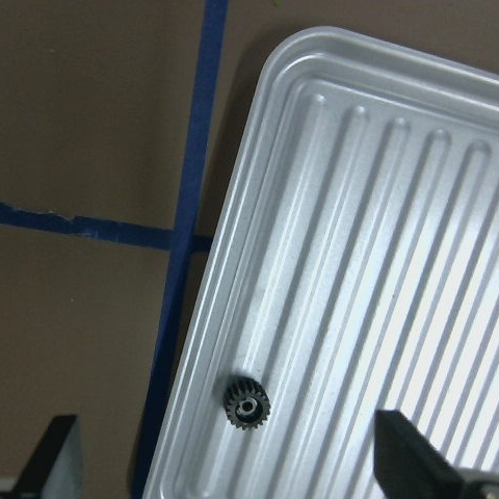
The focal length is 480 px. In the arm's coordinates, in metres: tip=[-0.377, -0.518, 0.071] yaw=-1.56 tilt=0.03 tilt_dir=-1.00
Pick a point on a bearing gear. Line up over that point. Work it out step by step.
Bearing gear: at (244, 400)
Where the gripper would land: (208, 351)
Offset right in the image ~ 0.016 m
Offset up in the image ~ -0.021 m
Image right, in the arm's axes = (cos(yaw), sin(yaw)) = (cos(-1.56), sin(-1.56)) = (0.011, -1.000)
Image up, in the arm's axes = (-sin(yaw), cos(yaw)) = (1.000, 0.011)
Move = offset right * image right + offset up * image up = 0.016 * (0.011, -1.000) + (-0.021) * (1.000, 0.011) = (-0.021, -0.016) m
Target = tip + move = (-0.377, -0.518) + (-0.021, -0.016) = (-0.398, -0.534) m
Length of the move = sqrt((-0.021)**2 + (-0.016)**2) = 0.026 m
Already lined up (within 0.02 m)? 0.026 >= 0.02, so no
